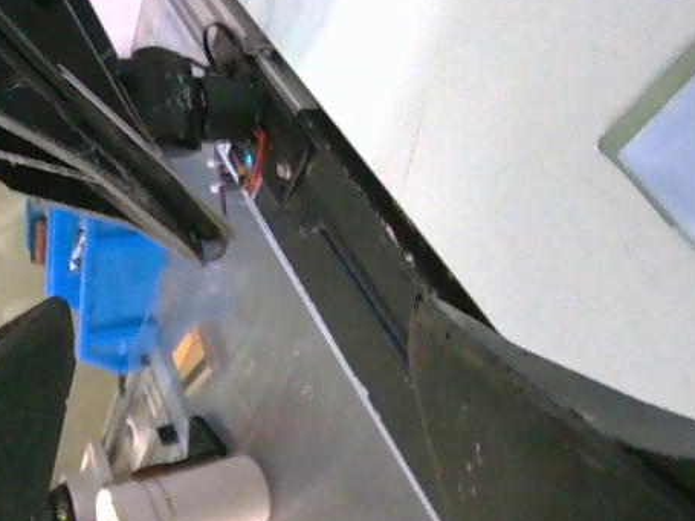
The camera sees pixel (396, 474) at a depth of 524 mm.
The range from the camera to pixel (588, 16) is 366 mm.
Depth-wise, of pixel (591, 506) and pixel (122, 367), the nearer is pixel (591, 506).
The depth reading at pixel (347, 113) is 527 mm.
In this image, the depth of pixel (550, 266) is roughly 403 mm.
